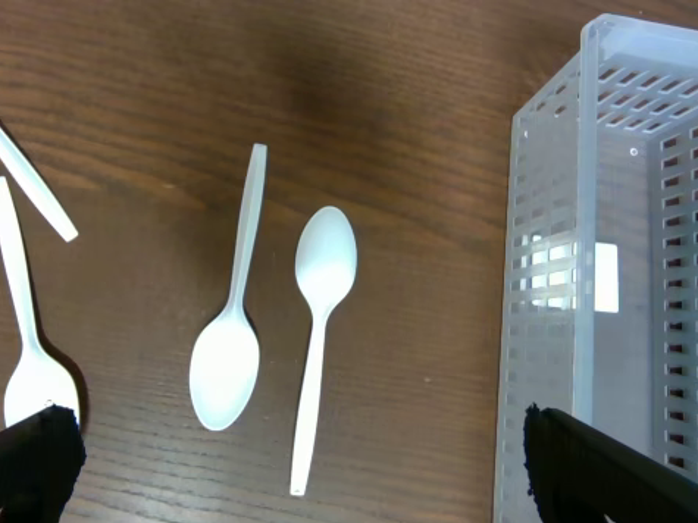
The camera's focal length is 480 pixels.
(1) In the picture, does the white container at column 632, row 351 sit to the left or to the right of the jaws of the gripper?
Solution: Right.
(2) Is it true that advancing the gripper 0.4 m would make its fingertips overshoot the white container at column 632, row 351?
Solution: Yes.
